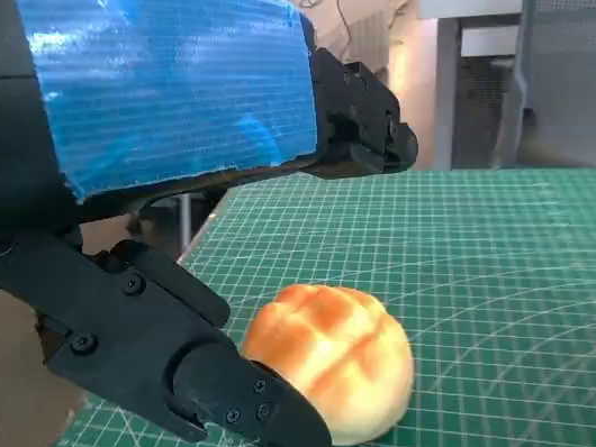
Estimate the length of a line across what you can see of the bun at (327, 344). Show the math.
True span ≈ 7.6 cm
Opposite edges: (276, 293), (400, 417)
Apparent span = sqrt((400 - 276)^2 + (417 - 293)^2) = 175 px
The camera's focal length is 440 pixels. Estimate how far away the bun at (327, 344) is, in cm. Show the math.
Depth = focal length * true span / apparent span = 440 * 7.6 / 175 = 19.1 cm
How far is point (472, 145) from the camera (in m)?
1.389
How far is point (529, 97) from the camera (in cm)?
90.7
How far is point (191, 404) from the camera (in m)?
0.086
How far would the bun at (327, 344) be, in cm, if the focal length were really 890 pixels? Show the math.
Depth = focal length * true span / apparent span = 890 * 7.6 / 175 = 38.7 cm
